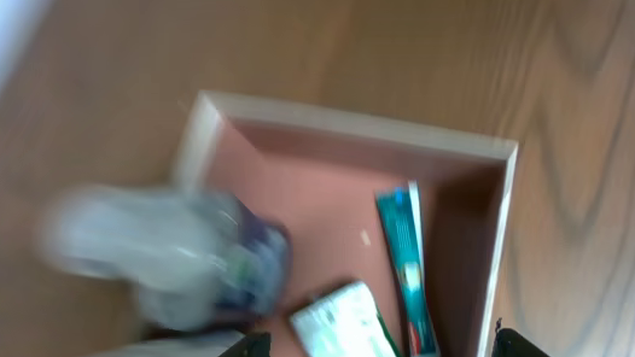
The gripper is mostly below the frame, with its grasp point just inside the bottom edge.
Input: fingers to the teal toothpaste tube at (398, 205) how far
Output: 207 mm
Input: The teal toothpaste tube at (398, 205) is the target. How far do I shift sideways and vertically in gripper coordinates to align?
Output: 20 mm to the right and 54 mm down
